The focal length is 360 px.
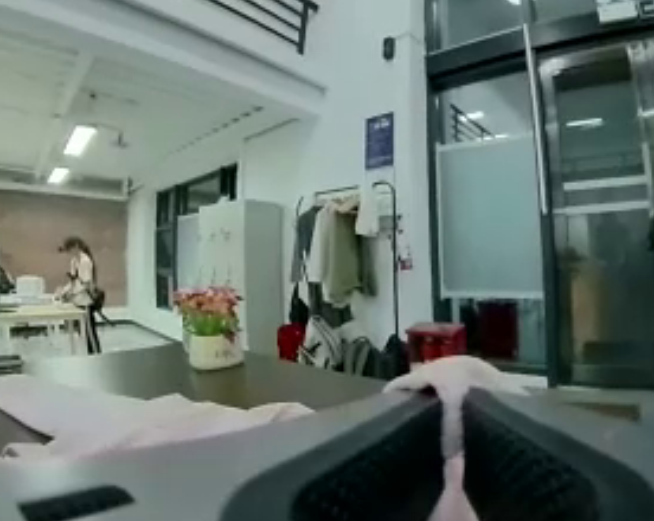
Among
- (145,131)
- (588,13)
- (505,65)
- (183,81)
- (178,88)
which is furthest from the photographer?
(145,131)

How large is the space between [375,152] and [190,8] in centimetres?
176.3

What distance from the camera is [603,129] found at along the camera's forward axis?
5.756ft

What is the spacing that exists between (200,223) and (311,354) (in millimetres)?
2081

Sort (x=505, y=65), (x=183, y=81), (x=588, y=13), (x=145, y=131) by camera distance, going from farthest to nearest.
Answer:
(x=145, y=131)
(x=183, y=81)
(x=505, y=65)
(x=588, y=13)

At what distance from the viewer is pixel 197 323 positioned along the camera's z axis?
2.915 feet

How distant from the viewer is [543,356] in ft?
7.236

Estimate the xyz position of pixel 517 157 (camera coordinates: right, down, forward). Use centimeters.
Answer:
(134.9, -74.8, 225.6)

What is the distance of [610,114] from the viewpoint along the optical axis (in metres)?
1.707

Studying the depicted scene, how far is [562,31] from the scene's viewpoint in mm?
1826

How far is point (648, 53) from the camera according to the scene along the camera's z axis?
145.3 centimetres

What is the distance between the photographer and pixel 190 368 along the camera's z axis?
0.869m

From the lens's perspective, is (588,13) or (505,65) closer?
(588,13)

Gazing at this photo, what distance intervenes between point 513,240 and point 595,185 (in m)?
0.715

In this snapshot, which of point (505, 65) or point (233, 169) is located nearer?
point (505, 65)

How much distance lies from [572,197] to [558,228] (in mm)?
236

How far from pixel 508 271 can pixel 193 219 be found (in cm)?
499.3

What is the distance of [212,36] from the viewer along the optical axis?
2472mm

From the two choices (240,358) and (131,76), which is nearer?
(240,358)

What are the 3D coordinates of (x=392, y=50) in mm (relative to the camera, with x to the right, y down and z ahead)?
(449, -1724, 2642)

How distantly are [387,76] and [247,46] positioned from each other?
1.152m

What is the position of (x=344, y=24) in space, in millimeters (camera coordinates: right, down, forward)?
(44, -2232, 3067)

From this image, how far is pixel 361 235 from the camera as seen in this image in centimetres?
269.9
